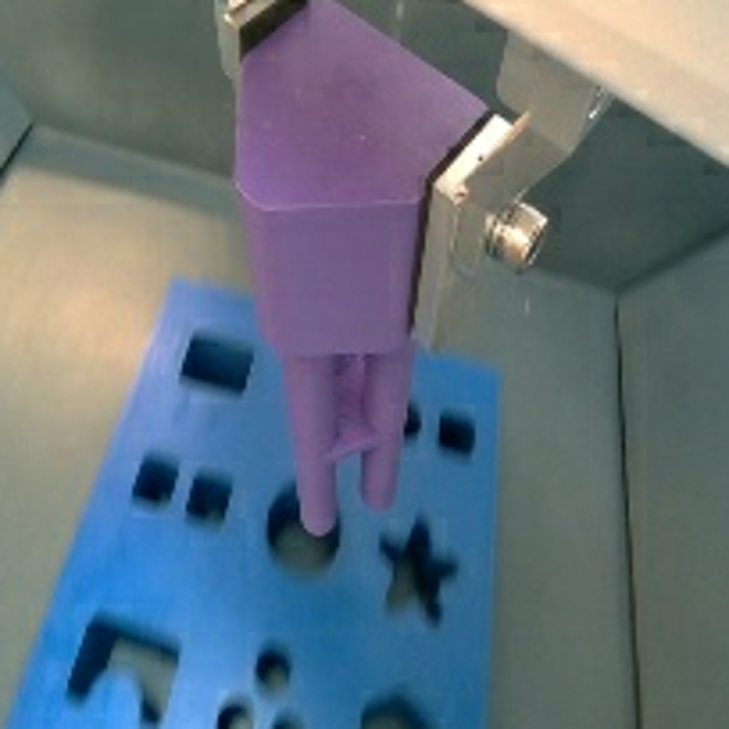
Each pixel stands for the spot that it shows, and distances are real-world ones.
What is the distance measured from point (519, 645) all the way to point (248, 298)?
24.0 cm

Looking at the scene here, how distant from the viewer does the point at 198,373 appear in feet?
1.244

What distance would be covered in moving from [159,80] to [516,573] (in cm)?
39.6

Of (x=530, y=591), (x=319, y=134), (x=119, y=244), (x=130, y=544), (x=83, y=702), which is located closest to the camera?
(x=319, y=134)

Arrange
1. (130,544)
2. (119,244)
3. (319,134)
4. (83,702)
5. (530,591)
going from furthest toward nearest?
(119,244), (530,591), (130,544), (83,702), (319,134)

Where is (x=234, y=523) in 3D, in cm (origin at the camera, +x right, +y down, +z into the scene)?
(-7.4, 6.7, 31.1)

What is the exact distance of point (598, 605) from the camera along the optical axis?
371 millimetres

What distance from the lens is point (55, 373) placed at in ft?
1.277

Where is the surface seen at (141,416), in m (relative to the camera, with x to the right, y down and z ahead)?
(-0.136, 0.024, 0.330)

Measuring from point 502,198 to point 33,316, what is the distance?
407 millimetres

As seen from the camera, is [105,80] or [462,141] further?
[105,80]

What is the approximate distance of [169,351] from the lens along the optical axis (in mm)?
351

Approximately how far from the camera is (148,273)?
437 mm

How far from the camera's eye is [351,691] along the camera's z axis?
0.284 m

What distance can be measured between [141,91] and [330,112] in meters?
0.404

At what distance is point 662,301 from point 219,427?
33.7cm

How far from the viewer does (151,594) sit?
0.289m

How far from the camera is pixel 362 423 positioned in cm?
19.1

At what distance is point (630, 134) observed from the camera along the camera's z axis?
0.403m

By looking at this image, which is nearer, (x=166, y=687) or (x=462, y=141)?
(x=462, y=141)

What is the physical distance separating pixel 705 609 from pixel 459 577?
146mm

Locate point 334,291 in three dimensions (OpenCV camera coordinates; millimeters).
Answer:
(-7, -12, 124)

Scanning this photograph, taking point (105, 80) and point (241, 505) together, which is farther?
point (105, 80)
